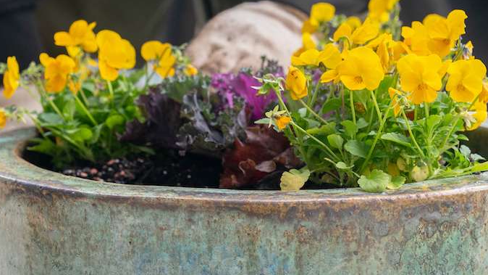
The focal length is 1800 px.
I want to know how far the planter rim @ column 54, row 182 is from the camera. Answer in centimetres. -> Close to 131.7cm.
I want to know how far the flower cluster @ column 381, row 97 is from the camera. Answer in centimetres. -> Close to 135.4cm.
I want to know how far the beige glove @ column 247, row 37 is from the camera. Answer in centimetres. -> Close to 160.3cm.
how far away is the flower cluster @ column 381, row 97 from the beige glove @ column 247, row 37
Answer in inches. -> roughly 10.7in
